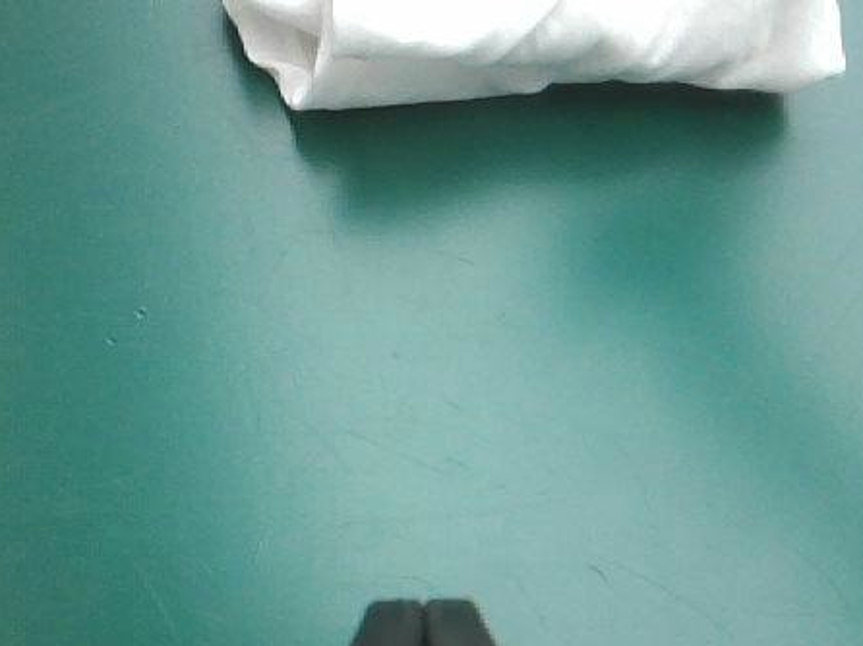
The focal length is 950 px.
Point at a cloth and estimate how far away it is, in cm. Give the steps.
Location: (335, 53)
Opposite edges: (248, 55), (842, 55)
Apparent size = 842 − 248 = 594 px
Physical size ≈ 21.6 cm
Distance = focal length × physical size / apparent size = 950 × 21.6 / 594 = 34.5 cm
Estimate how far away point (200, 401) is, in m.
0.323
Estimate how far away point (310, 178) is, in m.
0.351
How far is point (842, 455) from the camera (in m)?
0.338
